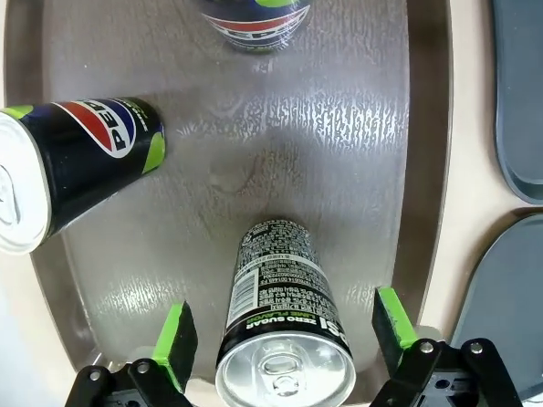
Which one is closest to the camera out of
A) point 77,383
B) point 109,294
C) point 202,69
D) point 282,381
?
point 77,383

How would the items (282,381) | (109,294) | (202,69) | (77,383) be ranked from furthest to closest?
1. (109,294)
2. (202,69)
3. (282,381)
4. (77,383)

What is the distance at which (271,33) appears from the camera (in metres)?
0.121

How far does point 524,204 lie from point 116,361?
38.7cm

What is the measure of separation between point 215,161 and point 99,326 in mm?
183

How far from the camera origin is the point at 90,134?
0.374ft

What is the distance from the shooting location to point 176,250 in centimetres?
22.3

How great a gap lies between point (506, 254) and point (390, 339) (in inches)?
7.73

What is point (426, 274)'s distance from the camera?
20.3 centimetres

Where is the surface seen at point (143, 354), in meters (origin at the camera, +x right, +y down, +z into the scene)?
(-0.042, 0.049, 0.095)

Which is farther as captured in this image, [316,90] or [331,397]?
[316,90]

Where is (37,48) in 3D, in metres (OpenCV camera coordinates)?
(-0.165, -0.111, 0.173)

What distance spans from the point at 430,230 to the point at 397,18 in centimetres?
13.7

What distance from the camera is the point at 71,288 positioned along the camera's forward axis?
0.232 m

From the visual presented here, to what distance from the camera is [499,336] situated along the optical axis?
25.6 centimetres

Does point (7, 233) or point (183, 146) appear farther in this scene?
point (183, 146)

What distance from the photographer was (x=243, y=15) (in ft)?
0.295

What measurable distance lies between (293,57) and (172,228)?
0.136 metres

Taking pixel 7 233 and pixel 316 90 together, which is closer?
pixel 7 233

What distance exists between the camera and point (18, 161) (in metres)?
0.083

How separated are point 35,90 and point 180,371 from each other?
20.9 centimetres

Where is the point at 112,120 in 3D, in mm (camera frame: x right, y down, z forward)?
(-71, -38, 134)

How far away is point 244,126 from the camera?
19.6cm
